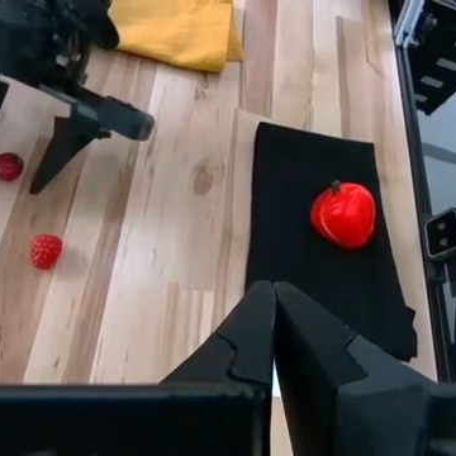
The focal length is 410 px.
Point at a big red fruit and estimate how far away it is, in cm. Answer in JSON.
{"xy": [342, 213], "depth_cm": 37.5}
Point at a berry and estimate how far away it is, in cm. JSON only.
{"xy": [46, 242], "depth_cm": 31.3}
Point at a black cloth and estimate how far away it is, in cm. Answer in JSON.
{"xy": [347, 279], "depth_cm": 38.4}
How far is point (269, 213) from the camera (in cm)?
40.1
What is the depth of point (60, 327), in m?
0.309
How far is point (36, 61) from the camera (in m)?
0.283
